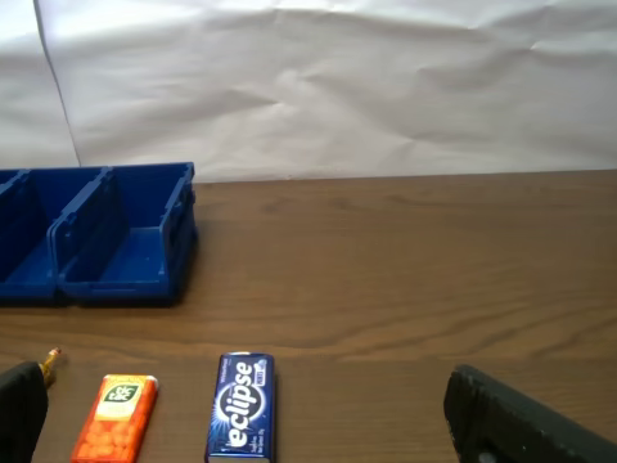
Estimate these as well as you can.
**From the fingertips, how far forward (along the gripper axis) is the orange box at 111,439, in cm? Tell me briefly.**
9.0 centimetres forward.

**From the fingertips, how far forward (along the gripper axis) is the blue pack at 242,426, in cm? Tell me briefly.**
9.1 centimetres forward.

**how much to nudge the hand left or right for the blue pack at 242,426
Use cm. Tell me briefly.**
Looks like 0.6 centimetres left.

